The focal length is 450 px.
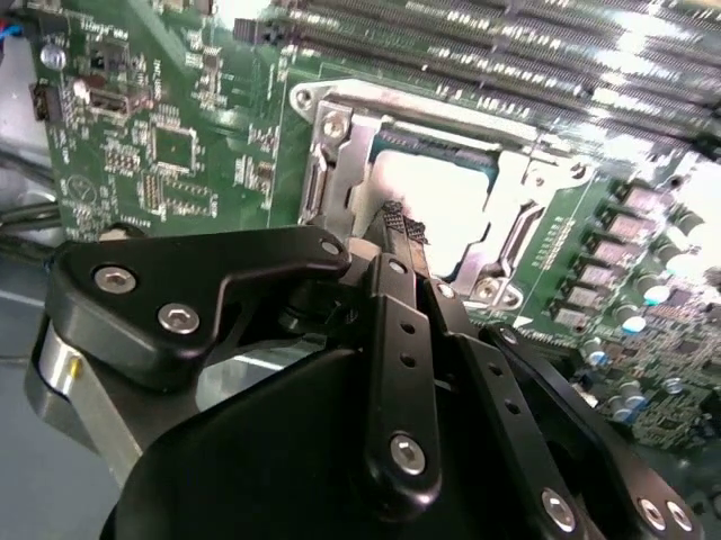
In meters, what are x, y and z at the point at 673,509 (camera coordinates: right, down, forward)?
(0.057, 0.044, 0.080)

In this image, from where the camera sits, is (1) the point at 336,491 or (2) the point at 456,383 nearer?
(1) the point at 336,491

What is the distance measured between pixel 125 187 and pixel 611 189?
180mm

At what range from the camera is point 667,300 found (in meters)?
0.17

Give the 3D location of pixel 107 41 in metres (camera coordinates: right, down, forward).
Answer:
(-0.083, -0.075, 0.146)

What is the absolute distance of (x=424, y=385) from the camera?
0.08 m

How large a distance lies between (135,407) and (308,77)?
0.12m

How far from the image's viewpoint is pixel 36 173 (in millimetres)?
195

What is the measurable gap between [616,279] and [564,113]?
0.07 m

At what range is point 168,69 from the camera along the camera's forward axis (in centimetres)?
14.9

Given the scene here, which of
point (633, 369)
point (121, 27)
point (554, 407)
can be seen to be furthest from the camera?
point (633, 369)

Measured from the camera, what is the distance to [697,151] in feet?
0.44

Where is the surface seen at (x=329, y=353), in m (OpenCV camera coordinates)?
(-0.006, 0.017, 0.087)

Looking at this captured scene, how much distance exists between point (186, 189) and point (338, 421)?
131 millimetres

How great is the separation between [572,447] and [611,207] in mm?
93

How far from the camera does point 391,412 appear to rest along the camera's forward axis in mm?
68

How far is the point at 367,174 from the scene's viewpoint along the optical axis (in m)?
0.15

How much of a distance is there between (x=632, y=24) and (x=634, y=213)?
0.06 m

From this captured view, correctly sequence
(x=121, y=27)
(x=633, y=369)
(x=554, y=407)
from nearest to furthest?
(x=554, y=407)
(x=121, y=27)
(x=633, y=369)

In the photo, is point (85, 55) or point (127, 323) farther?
point (85, 55)

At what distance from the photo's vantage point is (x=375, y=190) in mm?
154

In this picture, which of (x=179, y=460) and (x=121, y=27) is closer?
(x=179, y=460)

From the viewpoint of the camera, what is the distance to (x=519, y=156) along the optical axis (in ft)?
0.47
